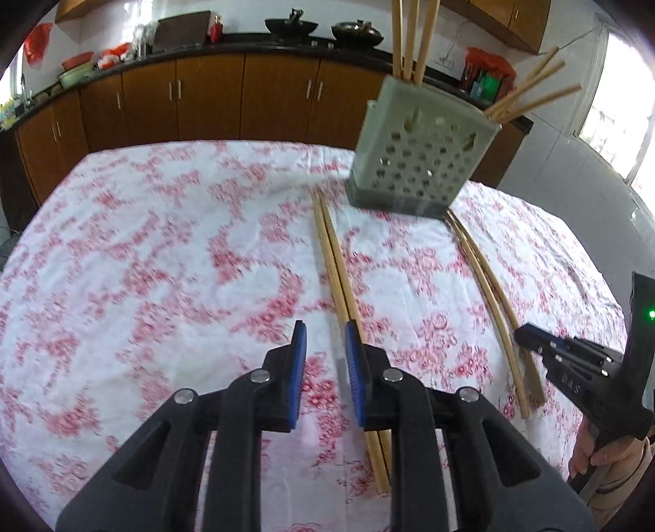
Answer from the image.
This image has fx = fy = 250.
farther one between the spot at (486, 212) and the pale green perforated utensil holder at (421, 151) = spot at (486, 212)
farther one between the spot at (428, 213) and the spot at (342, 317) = spot at (428, 213)
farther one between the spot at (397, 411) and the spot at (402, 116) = spot at (402, 116)
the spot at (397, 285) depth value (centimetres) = 20.1
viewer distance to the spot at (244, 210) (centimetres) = 22.2
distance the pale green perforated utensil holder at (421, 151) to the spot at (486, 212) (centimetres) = 21.4
